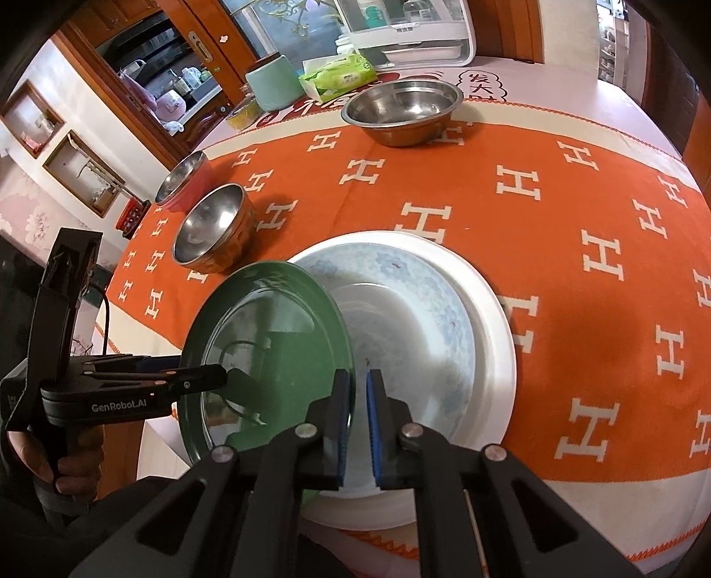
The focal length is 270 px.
Between the spot at pixel [266, 82] and the white plate at [493, 311], what's closest to the camera? Tell me briefly. Answer: The white plate at [493, 311], by the look of it.
Let me check the distance from the white plate at [493, 311] to the spot at pixel [313, 126]. Answer in a sentence. Answer: It's about 406 millimeters.
Now determine: the spot at pixel [313, 126] or the spot at pixel [345, 202], which is farther from the camera? Answer in a sentence. Answer: The spot at pixel [313, 126] is further away.
